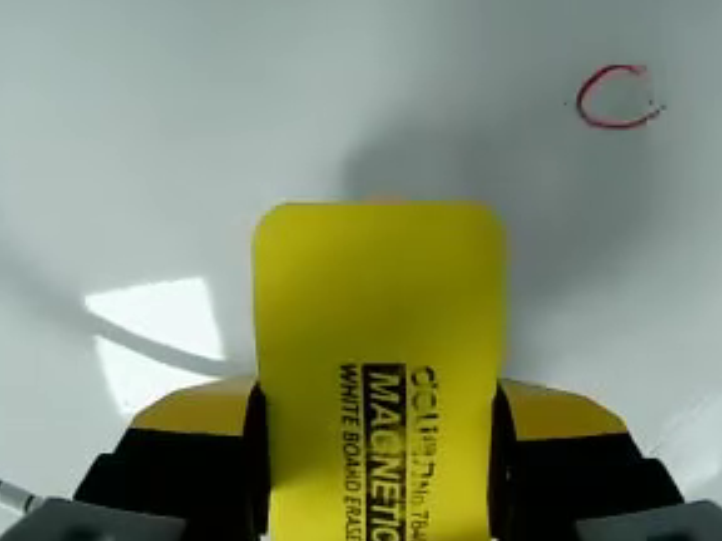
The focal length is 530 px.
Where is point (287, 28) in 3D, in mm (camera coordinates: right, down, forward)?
(-24, -74, 151)

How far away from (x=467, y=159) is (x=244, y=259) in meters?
0.077

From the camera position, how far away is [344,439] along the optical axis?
10.1 centimetres

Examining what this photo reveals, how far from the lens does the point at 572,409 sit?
0.309ft

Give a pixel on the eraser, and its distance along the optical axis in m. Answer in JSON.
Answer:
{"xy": [379, 384], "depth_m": 0.100}

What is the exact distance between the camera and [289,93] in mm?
155

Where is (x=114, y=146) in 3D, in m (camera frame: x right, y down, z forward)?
(-0.081, -0.037, 0.156)

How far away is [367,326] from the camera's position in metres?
0.099

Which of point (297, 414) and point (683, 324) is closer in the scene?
point (297, 414)

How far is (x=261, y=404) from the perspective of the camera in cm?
10.2

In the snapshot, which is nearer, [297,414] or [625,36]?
[297,414]

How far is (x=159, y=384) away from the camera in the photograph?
17.2 centimetres

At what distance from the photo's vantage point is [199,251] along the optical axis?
16.3cm

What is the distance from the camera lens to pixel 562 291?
170mm

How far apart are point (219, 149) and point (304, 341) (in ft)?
0.275

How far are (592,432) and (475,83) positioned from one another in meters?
0.113

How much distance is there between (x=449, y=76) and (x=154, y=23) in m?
0.099
